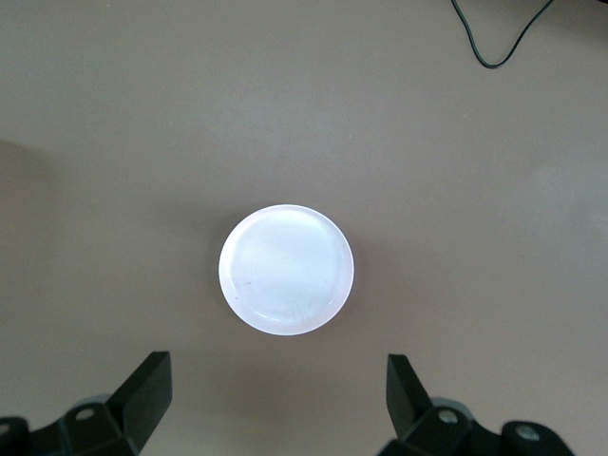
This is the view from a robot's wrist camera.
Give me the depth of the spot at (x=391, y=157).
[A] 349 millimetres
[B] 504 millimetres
B
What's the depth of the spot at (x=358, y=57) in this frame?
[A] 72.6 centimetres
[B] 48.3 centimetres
B
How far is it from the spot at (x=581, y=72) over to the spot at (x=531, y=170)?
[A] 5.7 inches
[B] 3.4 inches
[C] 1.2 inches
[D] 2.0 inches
A
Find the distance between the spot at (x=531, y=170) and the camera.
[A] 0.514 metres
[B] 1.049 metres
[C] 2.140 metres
A
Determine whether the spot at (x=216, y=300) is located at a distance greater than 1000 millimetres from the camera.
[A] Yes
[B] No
B
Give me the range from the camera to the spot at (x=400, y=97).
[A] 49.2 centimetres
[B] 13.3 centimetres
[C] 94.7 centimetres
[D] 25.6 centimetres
A
